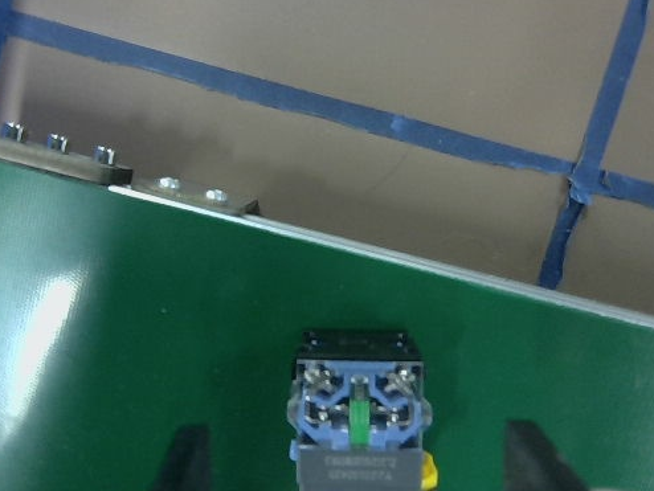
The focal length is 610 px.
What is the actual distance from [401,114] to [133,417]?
0.15m

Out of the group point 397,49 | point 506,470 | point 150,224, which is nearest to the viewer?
point 506,470

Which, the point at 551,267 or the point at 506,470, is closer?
the point at 506,470

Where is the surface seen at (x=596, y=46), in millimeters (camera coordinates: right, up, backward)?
(106, 79, -243)

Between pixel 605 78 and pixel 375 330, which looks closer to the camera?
pixel 375 330

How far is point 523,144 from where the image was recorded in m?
0.25

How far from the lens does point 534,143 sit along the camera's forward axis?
0.810 ft

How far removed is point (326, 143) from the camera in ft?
0.81

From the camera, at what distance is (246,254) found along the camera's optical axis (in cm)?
18.2

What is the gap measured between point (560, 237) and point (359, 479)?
138mm

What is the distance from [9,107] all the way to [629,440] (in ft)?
0.83

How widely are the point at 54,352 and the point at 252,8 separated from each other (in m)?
0.15

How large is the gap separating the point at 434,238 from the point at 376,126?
5.1 cm

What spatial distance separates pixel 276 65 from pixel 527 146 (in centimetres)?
10.6

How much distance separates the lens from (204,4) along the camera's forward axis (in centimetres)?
23.7

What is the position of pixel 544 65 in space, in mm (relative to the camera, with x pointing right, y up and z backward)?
(86, 71, -243)

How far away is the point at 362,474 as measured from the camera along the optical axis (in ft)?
0.55

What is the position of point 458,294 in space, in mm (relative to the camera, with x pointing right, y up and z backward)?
(39, -15, -185)

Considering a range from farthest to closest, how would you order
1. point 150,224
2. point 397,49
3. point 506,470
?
point 397,49 > point 150,224 > point 506,470

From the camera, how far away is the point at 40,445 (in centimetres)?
18.8

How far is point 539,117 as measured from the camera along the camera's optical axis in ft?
0.81

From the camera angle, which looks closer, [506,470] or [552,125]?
[506,470]

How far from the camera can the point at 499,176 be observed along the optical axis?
248 mm
